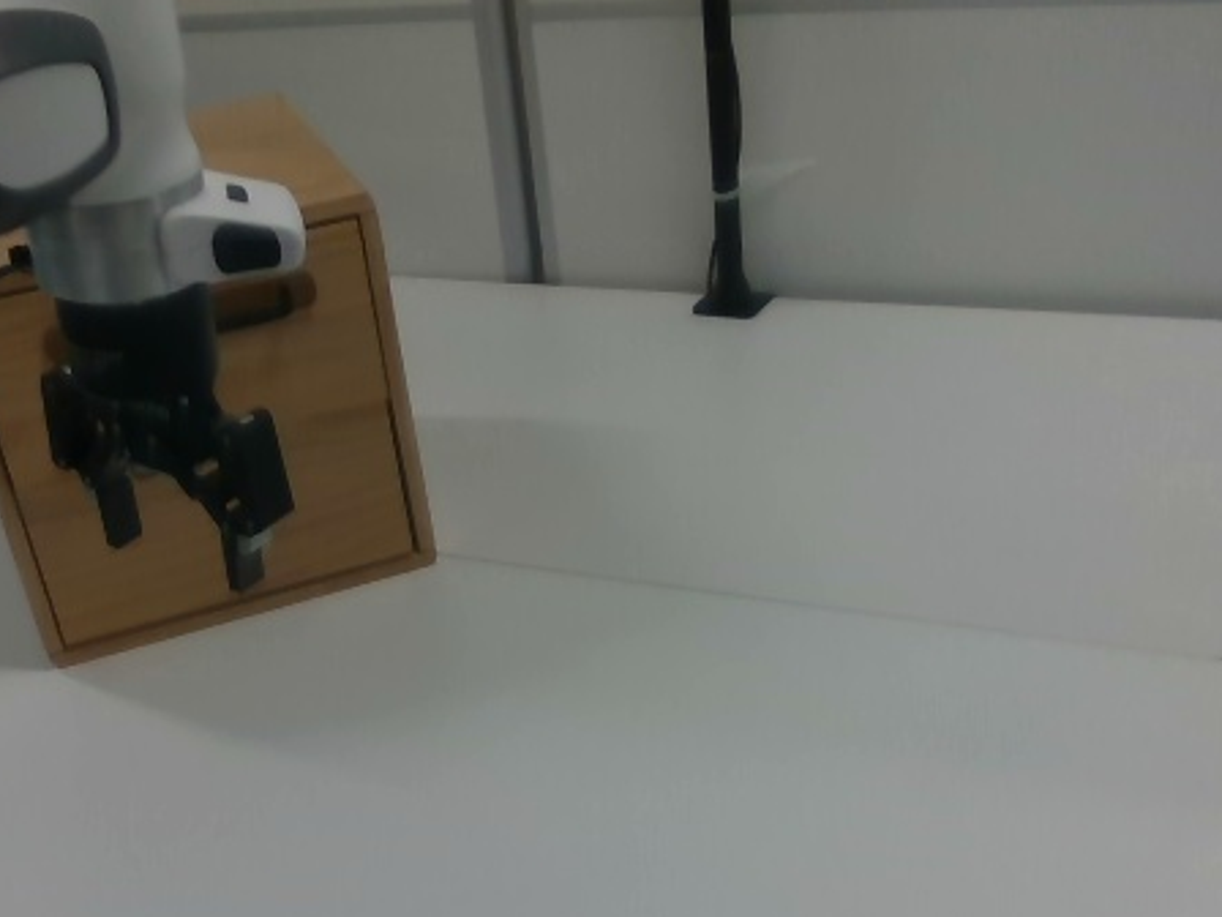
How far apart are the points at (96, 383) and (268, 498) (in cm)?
10.3
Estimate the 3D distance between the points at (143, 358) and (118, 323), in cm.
2.1
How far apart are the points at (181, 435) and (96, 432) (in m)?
0.095
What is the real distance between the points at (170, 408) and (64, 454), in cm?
10.2
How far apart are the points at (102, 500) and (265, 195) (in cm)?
20.2
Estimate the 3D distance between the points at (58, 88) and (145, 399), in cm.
17.3
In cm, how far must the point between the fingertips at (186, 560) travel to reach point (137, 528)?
4.4
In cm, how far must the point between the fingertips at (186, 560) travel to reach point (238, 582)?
5.0
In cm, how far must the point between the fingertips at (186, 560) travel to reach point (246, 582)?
5.3
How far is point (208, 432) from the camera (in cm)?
83.5
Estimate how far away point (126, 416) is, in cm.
85.7
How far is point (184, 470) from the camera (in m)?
0.844
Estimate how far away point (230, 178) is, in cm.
81.6
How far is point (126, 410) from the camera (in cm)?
85.5
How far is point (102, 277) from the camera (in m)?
0.772
